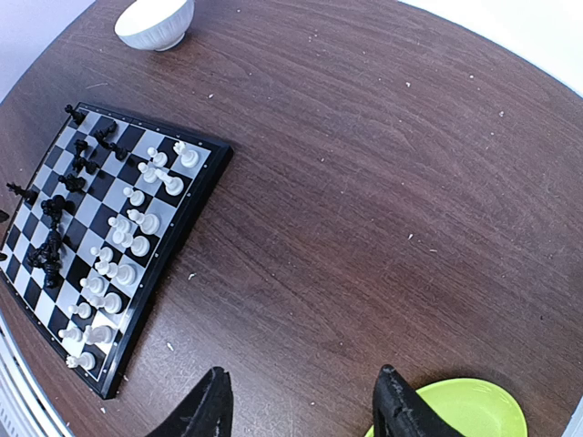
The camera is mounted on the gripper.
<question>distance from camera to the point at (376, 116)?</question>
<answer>30 centimetres</answer>
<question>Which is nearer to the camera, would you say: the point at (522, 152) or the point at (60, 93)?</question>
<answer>The point at (522, 152)</answer>
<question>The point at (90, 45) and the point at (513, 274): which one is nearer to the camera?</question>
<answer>The point at (513, 274)</answer>
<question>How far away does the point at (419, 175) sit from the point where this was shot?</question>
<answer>27 centimetres</answer>
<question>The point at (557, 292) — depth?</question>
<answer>21 centimetres</answer>
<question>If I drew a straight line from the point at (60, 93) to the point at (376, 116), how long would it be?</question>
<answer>52 centimetres</answer>
